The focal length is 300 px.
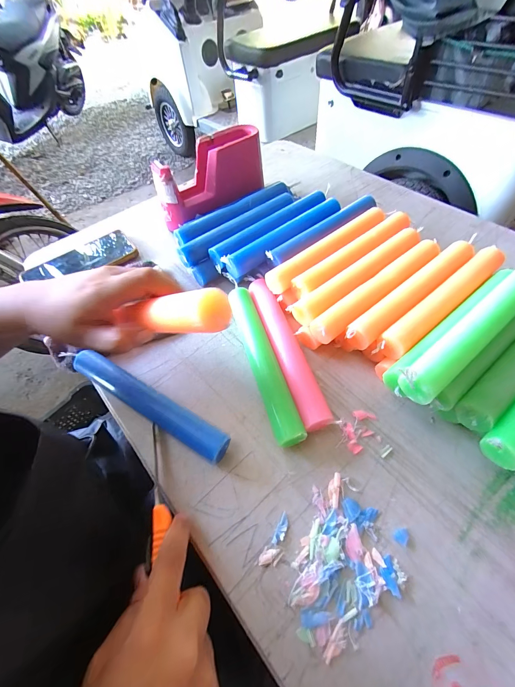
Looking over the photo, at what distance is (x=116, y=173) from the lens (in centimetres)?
214.5

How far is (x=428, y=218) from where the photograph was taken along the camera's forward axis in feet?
1.573

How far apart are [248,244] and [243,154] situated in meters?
0.190

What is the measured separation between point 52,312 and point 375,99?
133.5 cm

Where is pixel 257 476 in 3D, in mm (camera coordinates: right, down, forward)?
(0, 121, 270)

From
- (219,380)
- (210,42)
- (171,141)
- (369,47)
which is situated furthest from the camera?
(171,141)

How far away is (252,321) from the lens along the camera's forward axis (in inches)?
14.07

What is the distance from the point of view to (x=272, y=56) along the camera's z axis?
54.73 inches

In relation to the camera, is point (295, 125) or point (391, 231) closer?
point (391, 231)

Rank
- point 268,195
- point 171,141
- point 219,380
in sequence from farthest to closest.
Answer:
point 171,141, point 268,195, point 219,380

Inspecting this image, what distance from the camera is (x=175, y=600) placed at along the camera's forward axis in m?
0.188

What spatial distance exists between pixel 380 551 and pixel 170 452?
19.8cm

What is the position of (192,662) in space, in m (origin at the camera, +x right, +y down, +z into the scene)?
(-0.036, 0.178, 0.165)

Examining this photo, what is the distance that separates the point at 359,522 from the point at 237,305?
0.836 ft

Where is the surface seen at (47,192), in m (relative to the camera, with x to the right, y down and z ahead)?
(-1.448, -1.041, 2.039)

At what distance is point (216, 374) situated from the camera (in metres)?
0.333

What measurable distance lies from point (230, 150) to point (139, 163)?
7.182 feet

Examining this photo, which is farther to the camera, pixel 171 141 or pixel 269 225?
pixel 171 141

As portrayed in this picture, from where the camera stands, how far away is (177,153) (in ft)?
7.690

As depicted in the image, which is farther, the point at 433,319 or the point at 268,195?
the point at 268,195

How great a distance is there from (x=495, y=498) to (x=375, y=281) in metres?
0.228

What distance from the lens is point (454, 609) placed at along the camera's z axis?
0.209 metres

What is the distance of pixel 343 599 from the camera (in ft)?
0.713
